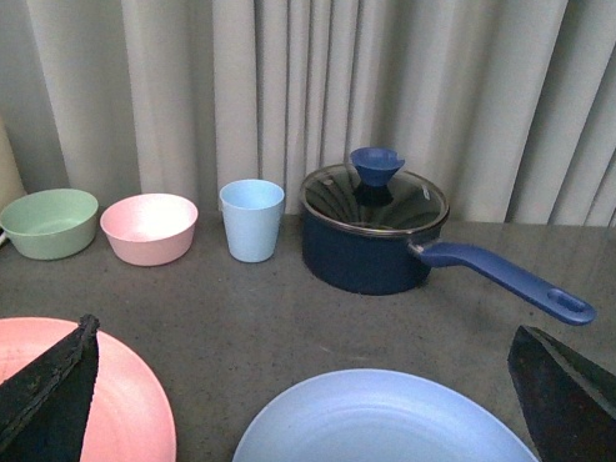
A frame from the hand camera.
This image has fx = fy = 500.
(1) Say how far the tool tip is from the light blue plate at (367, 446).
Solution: 325mm
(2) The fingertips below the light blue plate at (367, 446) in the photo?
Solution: No
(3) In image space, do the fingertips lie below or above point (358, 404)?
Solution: Above
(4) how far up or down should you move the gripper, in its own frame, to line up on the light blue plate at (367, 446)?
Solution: 267mm down
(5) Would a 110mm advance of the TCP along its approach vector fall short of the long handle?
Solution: Yes
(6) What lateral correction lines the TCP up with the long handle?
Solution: 224mm right
